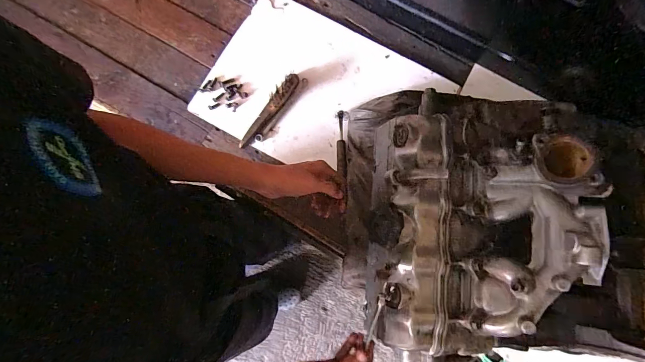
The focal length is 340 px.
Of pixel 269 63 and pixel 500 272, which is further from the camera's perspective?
pixel 269 63

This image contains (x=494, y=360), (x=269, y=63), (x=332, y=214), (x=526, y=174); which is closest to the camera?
(x=526, y=174)

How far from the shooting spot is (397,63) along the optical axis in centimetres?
79.4

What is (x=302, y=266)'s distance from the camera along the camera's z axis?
136.8 centimetres

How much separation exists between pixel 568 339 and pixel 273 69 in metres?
0.759

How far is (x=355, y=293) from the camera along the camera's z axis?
1.286 metres

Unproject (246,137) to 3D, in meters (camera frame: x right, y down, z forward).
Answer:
(-0.169, -0.096, 0.765)

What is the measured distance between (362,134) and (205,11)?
19.20 inches

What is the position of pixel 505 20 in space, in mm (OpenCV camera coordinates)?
(353, -310, 651)

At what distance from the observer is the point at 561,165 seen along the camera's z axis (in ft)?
1.317

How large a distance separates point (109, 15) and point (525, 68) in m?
0.958

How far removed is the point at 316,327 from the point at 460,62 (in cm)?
102.9

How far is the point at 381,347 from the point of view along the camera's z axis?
1281 mm

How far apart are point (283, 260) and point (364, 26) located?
92.1 centimetres

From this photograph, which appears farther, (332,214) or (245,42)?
(245,42)

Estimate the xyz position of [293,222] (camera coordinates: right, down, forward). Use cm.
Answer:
(-6.3, 9.2, 74.2)

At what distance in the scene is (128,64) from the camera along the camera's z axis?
80.8cm

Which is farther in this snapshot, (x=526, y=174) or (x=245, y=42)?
(x=245, y=42)

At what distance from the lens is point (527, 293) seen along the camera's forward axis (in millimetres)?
386

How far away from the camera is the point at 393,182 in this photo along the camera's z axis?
465 mm

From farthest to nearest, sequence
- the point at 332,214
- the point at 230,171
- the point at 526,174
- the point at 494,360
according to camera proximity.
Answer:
the point at 494,360, the point at 332,214, the point at 230,171, the point at 526,174

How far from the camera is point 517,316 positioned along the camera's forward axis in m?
0.387

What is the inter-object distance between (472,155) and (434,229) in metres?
0.112
